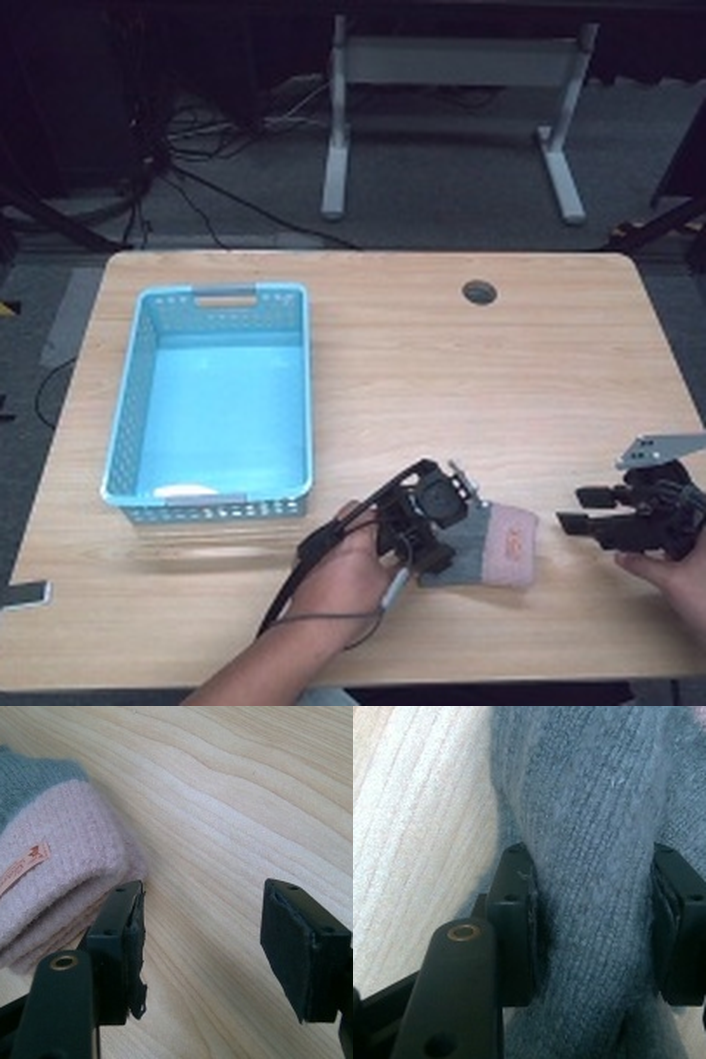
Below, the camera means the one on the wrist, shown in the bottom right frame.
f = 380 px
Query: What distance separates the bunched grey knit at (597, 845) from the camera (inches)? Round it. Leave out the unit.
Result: 3
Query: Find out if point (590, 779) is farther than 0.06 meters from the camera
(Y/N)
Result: Y.
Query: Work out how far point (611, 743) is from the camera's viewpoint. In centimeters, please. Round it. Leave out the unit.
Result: 8
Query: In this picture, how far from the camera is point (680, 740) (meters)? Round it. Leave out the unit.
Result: 0.10
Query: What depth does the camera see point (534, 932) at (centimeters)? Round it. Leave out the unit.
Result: 8
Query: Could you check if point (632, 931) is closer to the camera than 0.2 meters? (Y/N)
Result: Y.
